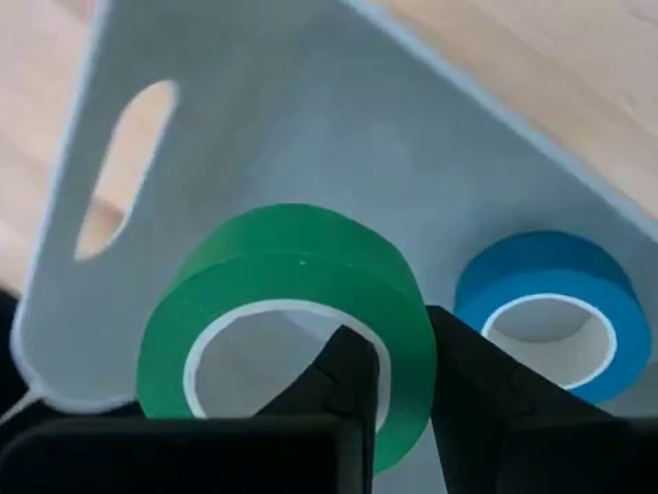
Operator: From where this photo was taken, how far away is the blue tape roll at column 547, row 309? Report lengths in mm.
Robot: 167 mm
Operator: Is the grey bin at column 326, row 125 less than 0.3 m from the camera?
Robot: yes
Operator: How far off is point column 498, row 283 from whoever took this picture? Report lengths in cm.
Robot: 14.4 cm
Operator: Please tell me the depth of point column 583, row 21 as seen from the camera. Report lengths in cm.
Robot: 12.3 cm
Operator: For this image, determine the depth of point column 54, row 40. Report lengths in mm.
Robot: 177 mm
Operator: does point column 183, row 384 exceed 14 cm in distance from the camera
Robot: no
